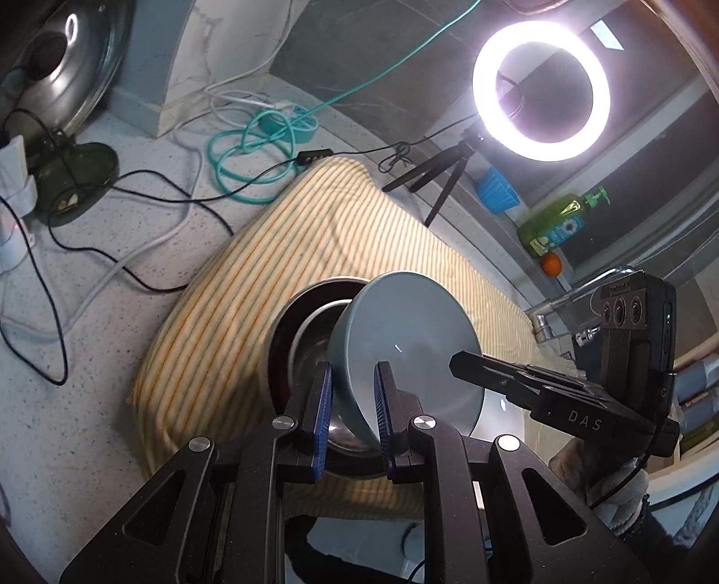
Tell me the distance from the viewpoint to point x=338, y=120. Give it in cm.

48.4 centimeters

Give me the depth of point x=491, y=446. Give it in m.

0.068 meters

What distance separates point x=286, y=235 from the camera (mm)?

285 millimeters

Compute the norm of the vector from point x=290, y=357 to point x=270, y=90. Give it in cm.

57.7 centimeters

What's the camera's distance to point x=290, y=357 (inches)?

6.3 inches

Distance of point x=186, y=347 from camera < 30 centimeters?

Yep

